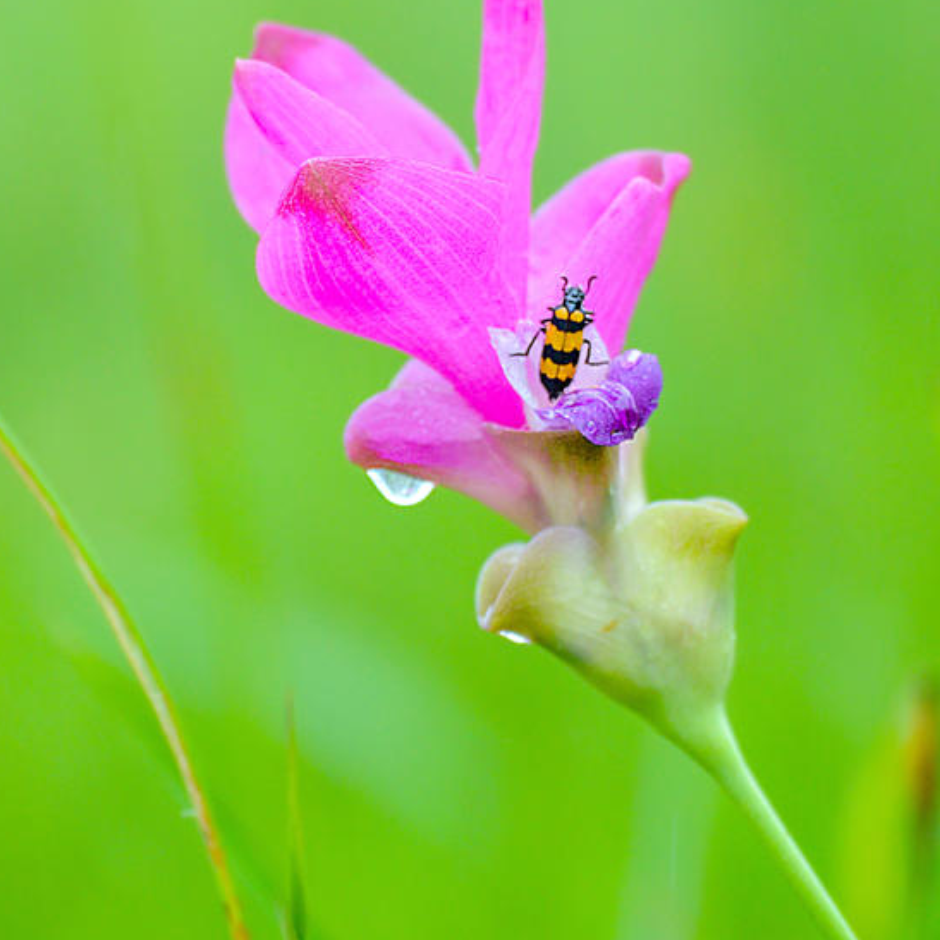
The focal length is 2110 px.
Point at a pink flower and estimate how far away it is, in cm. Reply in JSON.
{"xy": [451, 238], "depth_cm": 18.5}
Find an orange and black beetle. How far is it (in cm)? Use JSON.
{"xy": [564, 339], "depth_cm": 18.8}
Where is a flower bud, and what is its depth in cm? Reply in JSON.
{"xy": [631, 604], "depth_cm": 19.2}
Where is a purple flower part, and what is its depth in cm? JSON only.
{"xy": [610, 401], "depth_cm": 18.6}
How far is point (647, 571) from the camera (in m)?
0.193
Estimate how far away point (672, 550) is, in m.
0.194
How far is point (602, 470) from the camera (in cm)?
19.4
